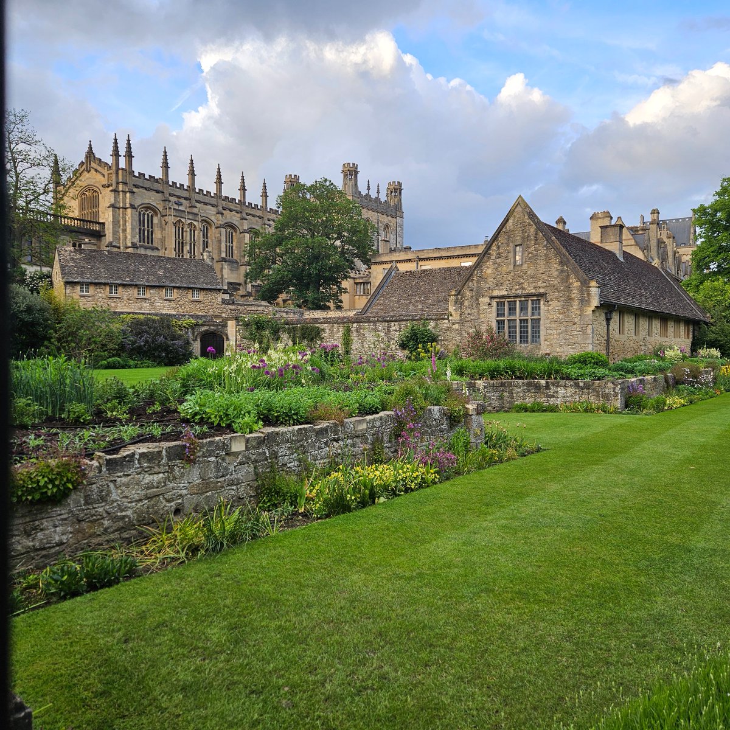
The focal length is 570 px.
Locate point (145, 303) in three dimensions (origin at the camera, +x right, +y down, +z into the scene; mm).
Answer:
(-15396, -4323, 39719)

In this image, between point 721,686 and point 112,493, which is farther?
point 112,493

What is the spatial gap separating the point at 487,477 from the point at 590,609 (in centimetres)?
448

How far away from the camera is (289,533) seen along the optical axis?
6.37m

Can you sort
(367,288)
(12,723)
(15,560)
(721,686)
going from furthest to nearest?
(367,288)
(15,560)
(721,686)
(12,723)

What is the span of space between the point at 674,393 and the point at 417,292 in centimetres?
1434

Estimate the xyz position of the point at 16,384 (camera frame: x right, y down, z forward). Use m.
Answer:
(-4.35, 0.24, 7.09)

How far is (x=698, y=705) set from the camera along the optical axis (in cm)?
305

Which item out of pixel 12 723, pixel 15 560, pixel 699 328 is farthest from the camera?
pixel 699 328

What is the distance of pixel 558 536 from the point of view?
20.7ft

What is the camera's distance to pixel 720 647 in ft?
13.1

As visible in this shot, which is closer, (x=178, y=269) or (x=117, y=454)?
(x=117, y=454)

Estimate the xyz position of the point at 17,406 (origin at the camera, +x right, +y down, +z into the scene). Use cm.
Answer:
(-408, 48, 666)

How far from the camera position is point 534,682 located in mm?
3693

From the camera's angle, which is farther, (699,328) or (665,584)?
(699,328)

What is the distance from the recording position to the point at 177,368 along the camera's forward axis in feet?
33.8

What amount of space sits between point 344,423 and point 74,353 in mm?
21871

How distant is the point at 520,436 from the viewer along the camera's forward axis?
1240cm

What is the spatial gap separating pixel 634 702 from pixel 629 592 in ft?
5.92

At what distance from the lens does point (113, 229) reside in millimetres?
60000

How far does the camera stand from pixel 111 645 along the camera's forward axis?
4.04 meters

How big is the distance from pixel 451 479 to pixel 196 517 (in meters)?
4.29

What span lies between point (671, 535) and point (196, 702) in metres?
5.28
